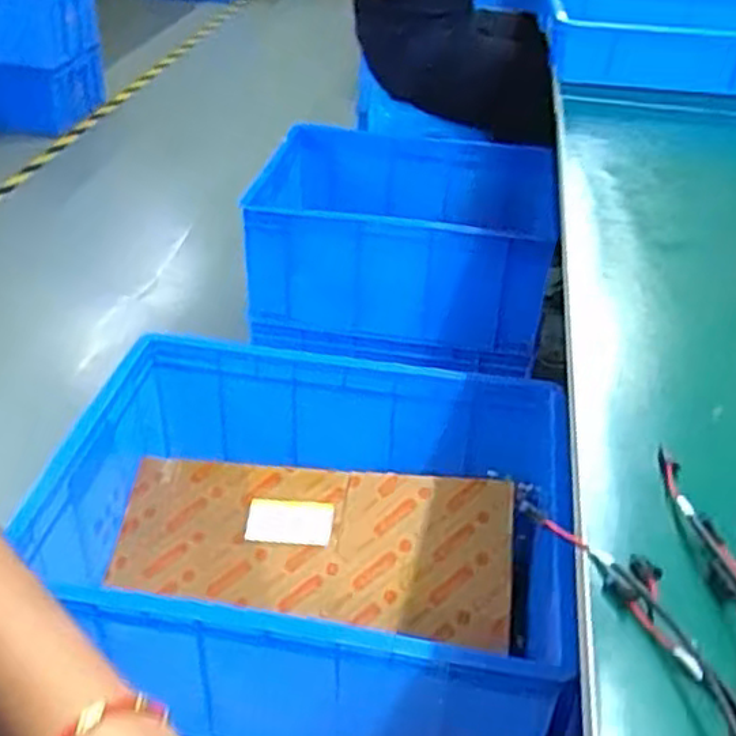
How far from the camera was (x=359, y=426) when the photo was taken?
1068mm

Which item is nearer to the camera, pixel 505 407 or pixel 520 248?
pixel 505 407

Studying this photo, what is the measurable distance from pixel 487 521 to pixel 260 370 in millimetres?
334

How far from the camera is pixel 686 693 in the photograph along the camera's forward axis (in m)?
0.38

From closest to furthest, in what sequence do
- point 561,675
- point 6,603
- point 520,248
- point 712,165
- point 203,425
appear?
point 6,603
point 561,675
point 712,165
point 203,425
point 520,248

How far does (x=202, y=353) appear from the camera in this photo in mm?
1052

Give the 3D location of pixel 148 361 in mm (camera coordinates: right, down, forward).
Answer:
(-273, -9, 1053)

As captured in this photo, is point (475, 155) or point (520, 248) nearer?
point (520, 248)

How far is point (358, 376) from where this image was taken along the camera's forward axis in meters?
1.04

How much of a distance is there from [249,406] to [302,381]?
76 millimetres

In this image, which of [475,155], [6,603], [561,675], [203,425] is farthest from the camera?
[475,155]

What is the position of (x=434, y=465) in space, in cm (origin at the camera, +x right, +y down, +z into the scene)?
(8.3, 12.2, 106.5)

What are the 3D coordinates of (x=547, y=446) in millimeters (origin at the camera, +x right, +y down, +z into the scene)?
(217, 95, 1031)

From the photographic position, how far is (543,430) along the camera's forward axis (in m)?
1.02

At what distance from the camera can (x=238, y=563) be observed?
0.97 metres

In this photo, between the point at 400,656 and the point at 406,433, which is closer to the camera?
the point at 400,656

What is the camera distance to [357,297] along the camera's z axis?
57.78 inches

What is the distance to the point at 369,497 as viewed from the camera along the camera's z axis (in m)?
1.00

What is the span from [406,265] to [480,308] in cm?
14.3

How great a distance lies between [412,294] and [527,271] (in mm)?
207

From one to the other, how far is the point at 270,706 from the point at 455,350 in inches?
30.53

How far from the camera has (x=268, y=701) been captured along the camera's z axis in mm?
831

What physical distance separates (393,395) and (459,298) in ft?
1.34
